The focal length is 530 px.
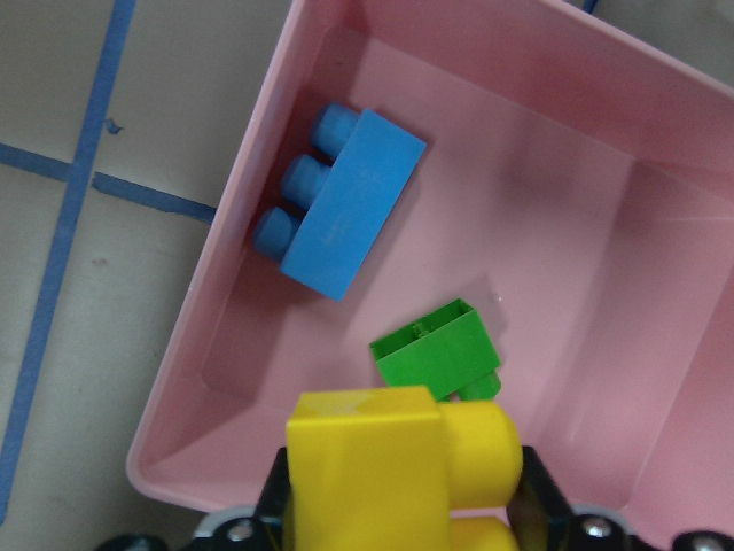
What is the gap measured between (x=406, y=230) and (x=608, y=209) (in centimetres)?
13.0

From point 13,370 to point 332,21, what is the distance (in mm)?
264

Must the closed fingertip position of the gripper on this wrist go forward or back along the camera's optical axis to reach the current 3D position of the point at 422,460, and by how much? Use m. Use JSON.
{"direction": "back", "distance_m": 0.024}

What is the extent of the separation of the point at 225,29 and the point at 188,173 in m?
0.081

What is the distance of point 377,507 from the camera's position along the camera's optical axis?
0.136m

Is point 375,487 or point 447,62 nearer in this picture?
point 375,487

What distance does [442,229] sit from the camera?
12.61 inches

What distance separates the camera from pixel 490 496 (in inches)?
5.59

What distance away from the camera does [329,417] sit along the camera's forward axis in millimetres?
137

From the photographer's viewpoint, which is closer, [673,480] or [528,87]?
[528,87]

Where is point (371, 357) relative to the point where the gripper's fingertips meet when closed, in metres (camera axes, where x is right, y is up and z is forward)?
(-0.012, 0.007, 0.166)

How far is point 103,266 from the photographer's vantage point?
29.9 cm

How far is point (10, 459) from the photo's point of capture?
1.004 ft

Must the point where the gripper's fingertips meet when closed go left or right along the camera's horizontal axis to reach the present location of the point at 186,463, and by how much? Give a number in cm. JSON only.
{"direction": "left", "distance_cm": 9.5}

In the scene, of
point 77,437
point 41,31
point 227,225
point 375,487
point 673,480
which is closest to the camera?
point 375,487

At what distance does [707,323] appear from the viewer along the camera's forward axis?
357 millimetres

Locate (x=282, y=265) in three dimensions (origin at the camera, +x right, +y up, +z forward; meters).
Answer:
(-0.046, 0.005, 0.275)

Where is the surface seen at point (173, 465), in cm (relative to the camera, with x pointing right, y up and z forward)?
(-8.7, -8.3, 23.2)

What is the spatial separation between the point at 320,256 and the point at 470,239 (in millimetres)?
100

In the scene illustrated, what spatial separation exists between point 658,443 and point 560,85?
0.252 metres

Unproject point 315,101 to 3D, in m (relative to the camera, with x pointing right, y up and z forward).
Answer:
(-0.031, 0.096, 0.295)

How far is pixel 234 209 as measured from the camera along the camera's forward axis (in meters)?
0.218

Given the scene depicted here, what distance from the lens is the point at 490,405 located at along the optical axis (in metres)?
0.156

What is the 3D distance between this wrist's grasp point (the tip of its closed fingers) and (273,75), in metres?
0.147

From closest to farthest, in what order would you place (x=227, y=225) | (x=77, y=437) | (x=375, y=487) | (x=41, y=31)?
(x=375, y=487) → (x=227, y=225) → (x=41, y=31) → (x=77, y=437)

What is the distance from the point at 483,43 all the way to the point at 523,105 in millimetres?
66
